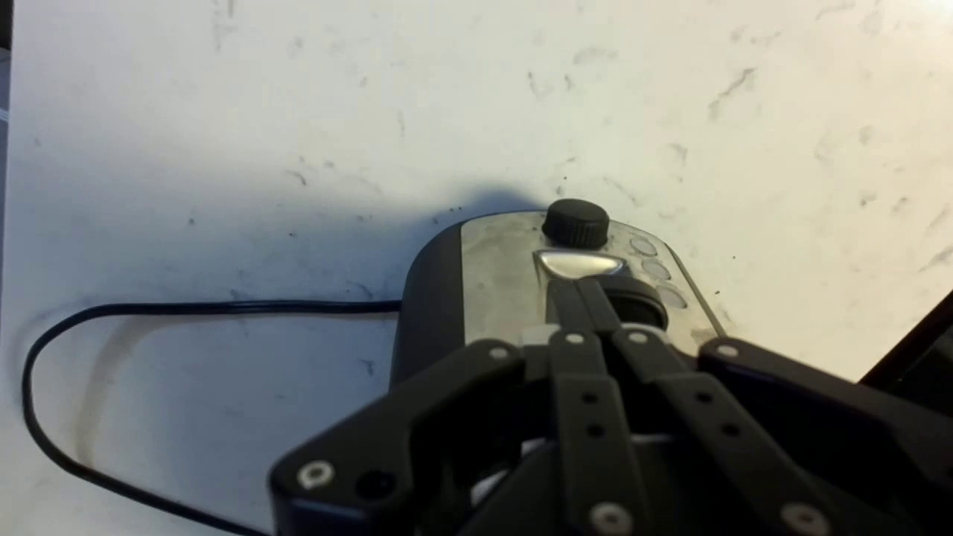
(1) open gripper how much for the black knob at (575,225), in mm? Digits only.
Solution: 27
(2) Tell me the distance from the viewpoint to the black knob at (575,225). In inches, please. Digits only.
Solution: 8.9
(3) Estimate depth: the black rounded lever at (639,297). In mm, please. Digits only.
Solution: 200
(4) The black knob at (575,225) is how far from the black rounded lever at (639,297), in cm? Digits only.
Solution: 4.4
